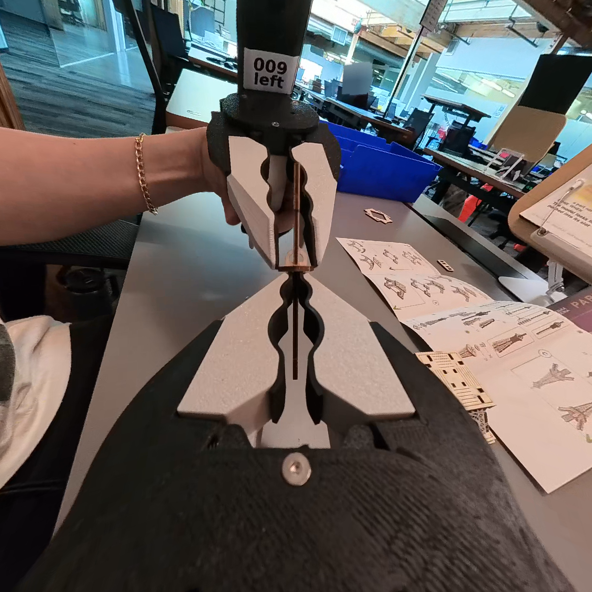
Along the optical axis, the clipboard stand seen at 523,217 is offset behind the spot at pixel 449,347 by 12.7 cm.
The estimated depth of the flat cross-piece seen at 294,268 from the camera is 12.9 cm.
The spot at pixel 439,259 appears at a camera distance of 45.6 cm.
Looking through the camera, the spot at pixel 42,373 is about 19.8 cm away.
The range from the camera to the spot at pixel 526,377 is 23.4 cm.
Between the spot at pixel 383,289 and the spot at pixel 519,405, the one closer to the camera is the spot at pixel 519,405.
